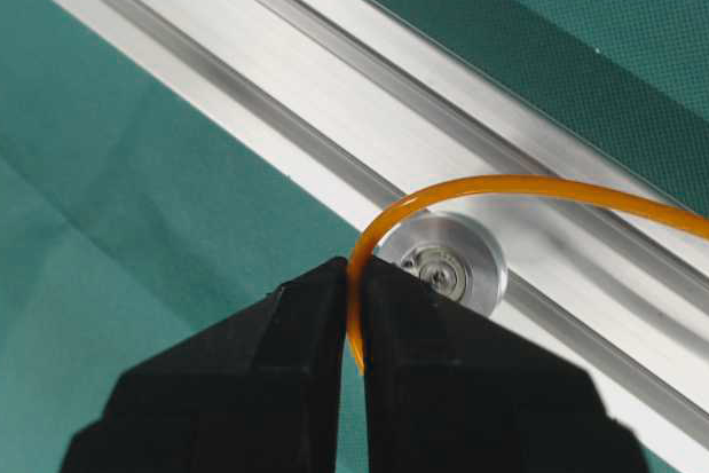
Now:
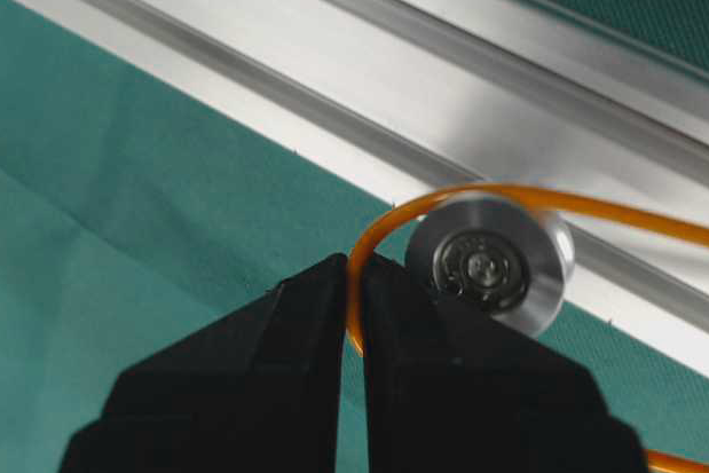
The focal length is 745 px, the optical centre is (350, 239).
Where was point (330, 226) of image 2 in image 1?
[300, 250]
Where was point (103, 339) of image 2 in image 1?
[67, 335]
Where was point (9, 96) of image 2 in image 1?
[29, 96]
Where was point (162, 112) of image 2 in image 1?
[167, 129]
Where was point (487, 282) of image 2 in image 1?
[432, 285]
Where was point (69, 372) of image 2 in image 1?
[26, 364]
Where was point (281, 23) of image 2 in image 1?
[289, 60]
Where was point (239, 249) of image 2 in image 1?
[214, 262]
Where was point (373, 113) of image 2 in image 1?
[356, 147]
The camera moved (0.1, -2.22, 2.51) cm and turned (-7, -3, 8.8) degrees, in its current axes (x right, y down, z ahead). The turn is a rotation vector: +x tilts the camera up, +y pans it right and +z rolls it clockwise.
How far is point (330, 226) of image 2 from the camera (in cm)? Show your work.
Same point in image 1: (300, 250)
Lens distortion: small
Corrected for the turn = (300, 250) rotated by (7, 3, -8.8) degrees = (334, 164)
Shift in y = 164 − 226 = -62 px
Pixels from centre = 164 − 239 = -75 px
Depth = (focal length × move down − pixels from centre × move ahead) ÷ shift = (745 × (-2.22) − (-75) × 2.51) ÷ (-62) = (-1653.9 − (-188.25)) ÷ (-62) = -1465.65 ÷ (-62) = 23.6 cm
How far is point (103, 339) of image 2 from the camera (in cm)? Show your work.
Same point in image 1: (67, 335)
Lens distortion: small
Corrected for the turn = (67, 335) rotated by (7, 3, -8.8) degrees = (124, 281)
Shift in y = 281 − 339 = -58 px
Pixels from centre = 281 − 239 = 42 px
Depth = (focal length × move down − pixels from centre × move ahead) ÷ shift = (745 × (-2.22) − 42 × 2.51) ÷ (-58) = (-1653.9 − 105.42) ÷ (-58) = -1759.32 ÷ (-58) = 30.3 cm
